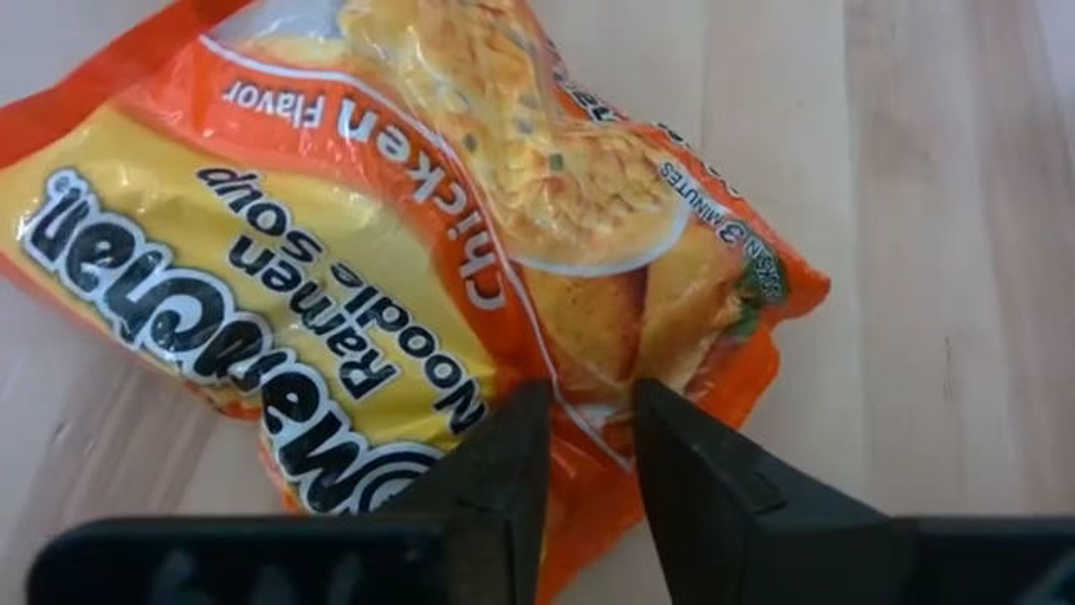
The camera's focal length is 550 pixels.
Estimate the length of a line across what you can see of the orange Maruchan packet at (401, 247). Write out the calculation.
Real size ~ 12.5 cm
Edges: (132, 32), (629, 430)
Size in pixels = sqrt((629 - 132)**2 + (430 - 32)**2) = 637 px
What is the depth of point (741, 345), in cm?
11.2
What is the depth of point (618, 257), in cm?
9.5
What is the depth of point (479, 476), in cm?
6.6
